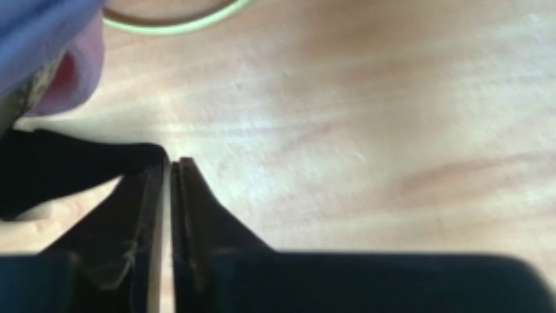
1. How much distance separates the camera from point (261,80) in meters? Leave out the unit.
0.21
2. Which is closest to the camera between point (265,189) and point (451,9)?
point (451,9)
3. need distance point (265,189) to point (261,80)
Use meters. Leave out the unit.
0.04
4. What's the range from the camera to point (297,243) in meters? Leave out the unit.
0.23
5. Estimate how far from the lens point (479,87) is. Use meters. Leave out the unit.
0.19
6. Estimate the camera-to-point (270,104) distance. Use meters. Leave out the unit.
0.21
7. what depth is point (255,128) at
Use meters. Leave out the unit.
0.22
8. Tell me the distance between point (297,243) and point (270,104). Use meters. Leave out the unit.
0.06
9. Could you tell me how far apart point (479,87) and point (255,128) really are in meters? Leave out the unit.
0.08
